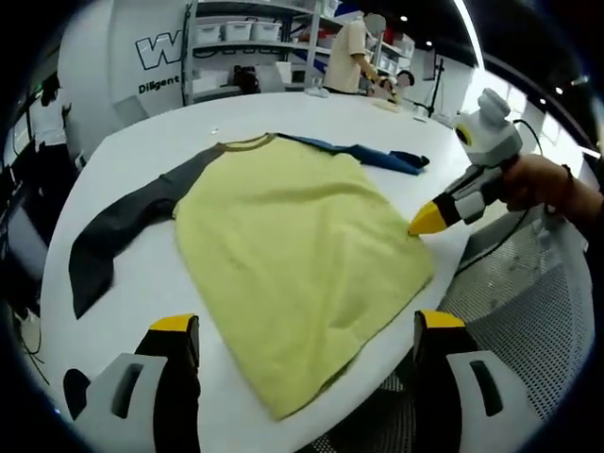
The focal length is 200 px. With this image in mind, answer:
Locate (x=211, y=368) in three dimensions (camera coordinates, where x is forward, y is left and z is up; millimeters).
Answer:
(116, 75, -112)

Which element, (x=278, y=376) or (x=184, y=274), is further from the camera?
(x=184, y=274)

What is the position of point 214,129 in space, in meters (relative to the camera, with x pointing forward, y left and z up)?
(0.457, 0.249, 0.262)

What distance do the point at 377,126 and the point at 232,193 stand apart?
61.2cm

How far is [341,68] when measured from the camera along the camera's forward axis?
1.145 meters

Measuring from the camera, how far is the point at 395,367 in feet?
0.423

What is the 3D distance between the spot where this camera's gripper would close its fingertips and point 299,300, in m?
0.046

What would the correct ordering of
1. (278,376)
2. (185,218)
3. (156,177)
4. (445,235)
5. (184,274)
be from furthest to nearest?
(156,177)
(445,235)
(185,218)
(184,274)
(278,376)

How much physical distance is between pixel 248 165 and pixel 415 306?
31.5 centimetres

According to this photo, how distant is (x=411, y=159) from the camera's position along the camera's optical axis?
403 millimetres

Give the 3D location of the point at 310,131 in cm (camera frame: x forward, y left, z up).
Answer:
(48.4, -1.1, 24.9)

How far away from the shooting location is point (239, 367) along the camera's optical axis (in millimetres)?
121

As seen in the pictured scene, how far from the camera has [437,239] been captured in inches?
9.75

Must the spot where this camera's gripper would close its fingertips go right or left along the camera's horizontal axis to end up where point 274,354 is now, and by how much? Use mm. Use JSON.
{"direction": "left", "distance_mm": 23}

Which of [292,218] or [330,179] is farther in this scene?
[330,179]

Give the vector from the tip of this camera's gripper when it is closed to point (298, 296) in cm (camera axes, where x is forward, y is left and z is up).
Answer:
(4.6, 0.4, -1.2)

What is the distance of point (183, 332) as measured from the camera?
7.3 centimetres

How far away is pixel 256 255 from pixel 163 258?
109 millimetres

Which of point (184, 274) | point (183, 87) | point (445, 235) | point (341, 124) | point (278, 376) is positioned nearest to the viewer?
point (278, 376)

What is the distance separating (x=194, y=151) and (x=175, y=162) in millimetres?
56

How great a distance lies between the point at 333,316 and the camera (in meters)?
0.161

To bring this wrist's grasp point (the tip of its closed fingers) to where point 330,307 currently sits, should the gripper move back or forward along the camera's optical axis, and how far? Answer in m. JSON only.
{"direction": "forward", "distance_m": 0.042}

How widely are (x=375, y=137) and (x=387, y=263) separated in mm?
460

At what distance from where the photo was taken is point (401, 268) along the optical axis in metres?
0.205

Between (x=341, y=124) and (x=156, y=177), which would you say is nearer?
(x=156, y=177)

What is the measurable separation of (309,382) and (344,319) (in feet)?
0.211

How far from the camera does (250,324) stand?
0.147 metres
